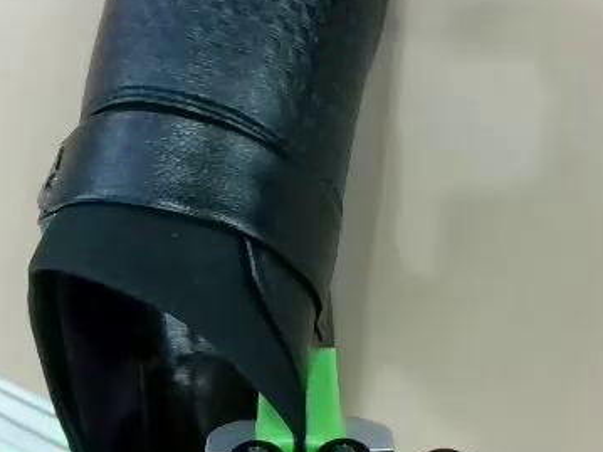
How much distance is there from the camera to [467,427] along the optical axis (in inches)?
8.45

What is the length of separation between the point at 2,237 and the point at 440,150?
0.653 ft

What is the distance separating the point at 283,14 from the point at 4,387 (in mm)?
485

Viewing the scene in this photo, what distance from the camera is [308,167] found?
13.9cm

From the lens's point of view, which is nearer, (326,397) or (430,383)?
(326,397)

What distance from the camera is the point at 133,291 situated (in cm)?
11.5

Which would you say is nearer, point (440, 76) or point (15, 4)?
point (440, 76)

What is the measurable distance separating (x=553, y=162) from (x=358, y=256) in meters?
0.07

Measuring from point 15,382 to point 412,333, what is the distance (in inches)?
8.04

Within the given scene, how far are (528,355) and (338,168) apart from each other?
0.341ft

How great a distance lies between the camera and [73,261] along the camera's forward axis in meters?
0.12

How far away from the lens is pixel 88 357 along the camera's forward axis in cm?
15.4

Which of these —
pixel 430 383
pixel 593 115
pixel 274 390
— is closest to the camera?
pixel 274 390

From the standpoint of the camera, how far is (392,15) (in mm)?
188

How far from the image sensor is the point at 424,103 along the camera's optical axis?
0.19m

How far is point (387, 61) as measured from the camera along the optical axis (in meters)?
0.19

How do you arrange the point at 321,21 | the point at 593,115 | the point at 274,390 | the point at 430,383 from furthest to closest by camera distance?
the point at 430,383 > the point at 593,115 > the point at 321,21 > the point at 274,390

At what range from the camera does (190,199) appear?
0.12 m

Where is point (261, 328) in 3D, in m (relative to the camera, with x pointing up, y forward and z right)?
(-0.021, 0.121, -0.008)

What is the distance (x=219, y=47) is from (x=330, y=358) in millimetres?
76

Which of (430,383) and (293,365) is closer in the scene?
(293,365)

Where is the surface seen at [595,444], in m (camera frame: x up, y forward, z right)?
(-0.082, 0.201, 0.110)

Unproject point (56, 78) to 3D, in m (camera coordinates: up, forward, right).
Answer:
(0.060, 0.232, -0.100)
